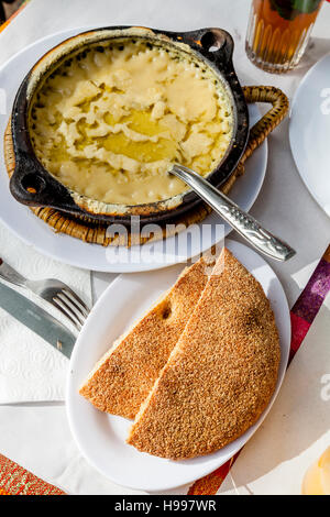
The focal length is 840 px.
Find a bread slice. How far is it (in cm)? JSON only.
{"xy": [213, 370], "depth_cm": 73.0}
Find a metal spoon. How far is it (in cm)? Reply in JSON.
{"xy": [235, 216], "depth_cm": 75.6}
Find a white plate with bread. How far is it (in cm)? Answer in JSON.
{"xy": [177, 369], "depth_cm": 72.6}
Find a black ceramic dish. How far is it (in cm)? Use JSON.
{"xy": [78, 205], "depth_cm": 73.4}
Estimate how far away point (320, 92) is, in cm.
88.2
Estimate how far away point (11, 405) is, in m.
0.76
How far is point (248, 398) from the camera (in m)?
0.73
